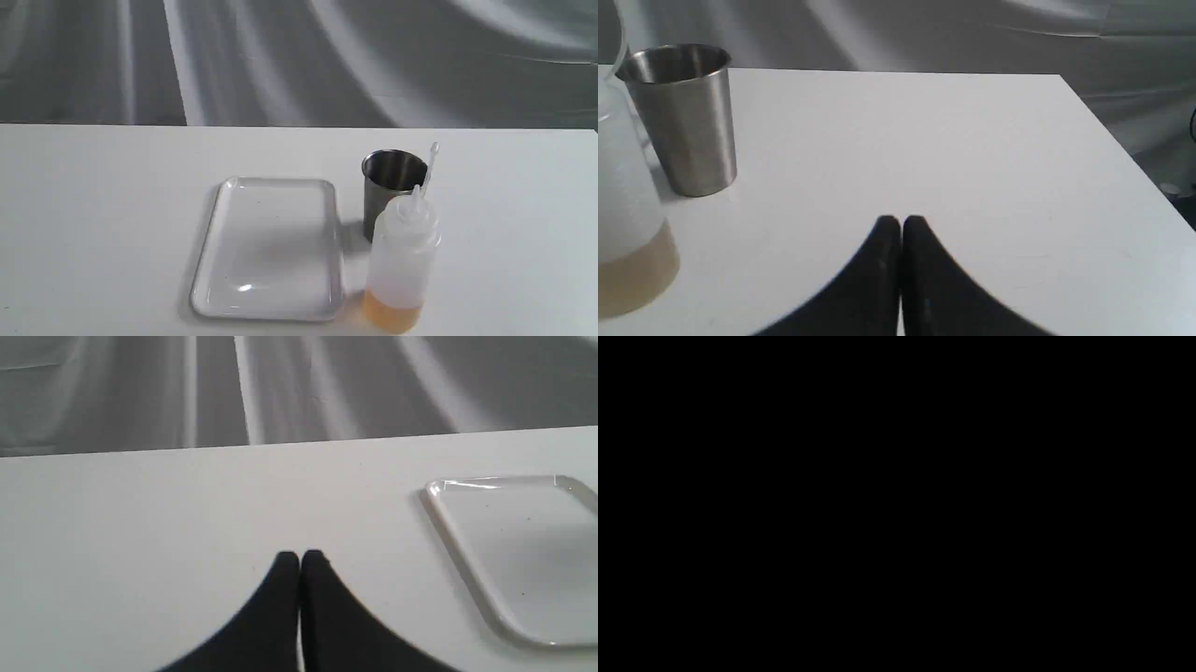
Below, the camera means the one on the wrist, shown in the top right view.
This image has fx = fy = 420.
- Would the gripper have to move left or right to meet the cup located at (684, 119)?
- left
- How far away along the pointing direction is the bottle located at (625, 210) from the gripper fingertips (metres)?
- 0.130 m
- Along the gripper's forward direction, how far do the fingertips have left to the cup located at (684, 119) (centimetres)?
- 23.7 cm
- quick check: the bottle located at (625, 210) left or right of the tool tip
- left
